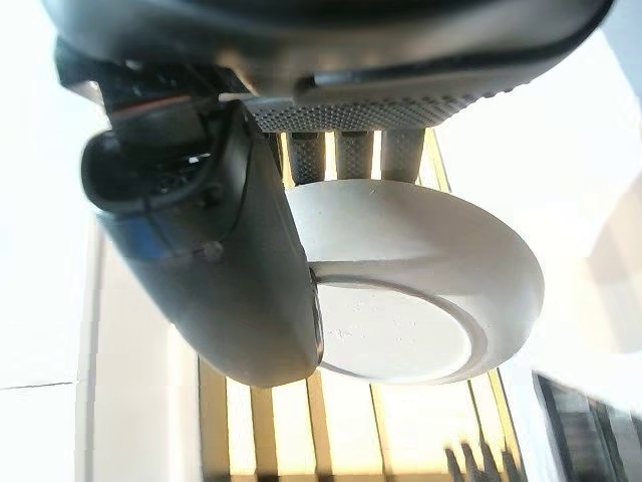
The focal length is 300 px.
How far away does the spot at pixel (434, 234) sit from the point where this was shot?
A: 11.6 centimeters
B: 20.3 centimeters
Answer: A
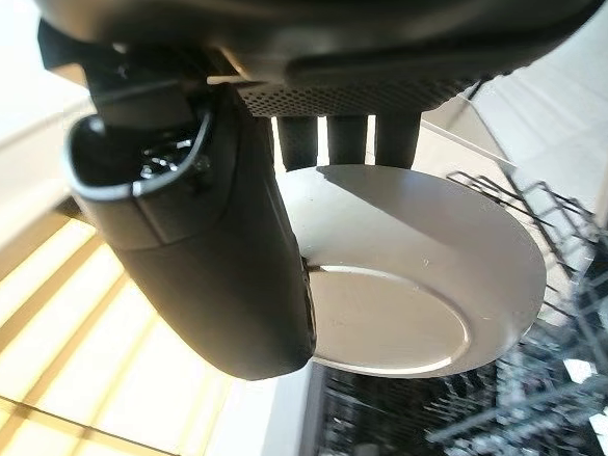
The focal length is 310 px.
How far away does the spot at pixel (351, 46) sit from the point where this was shot?
A: 4.7 centimeters
B: 2.8 centimeters
C: 1.7 centimeters
Answer: A
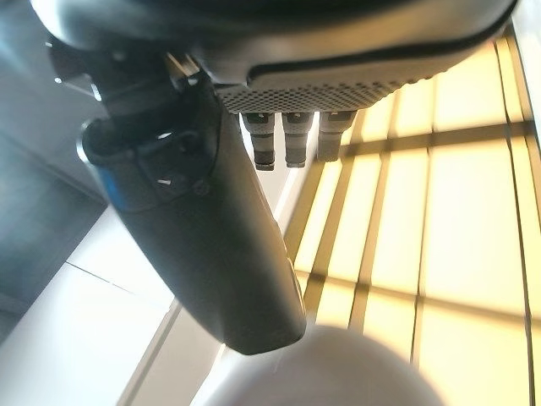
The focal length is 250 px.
How far away does the spot at pixel (342, 42) sit from the point where this was shot?
A: 4.5 centimeters
B: 1.4 centimeters
C: 2.1 centimeters
D: 3.1 centimeters
Answer: A
